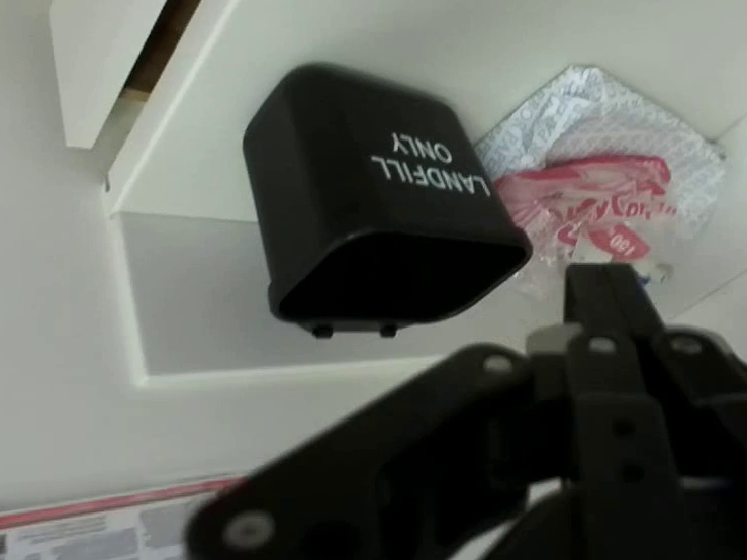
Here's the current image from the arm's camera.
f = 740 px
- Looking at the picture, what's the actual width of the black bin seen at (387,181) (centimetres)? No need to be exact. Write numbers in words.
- Eighteen centimetres
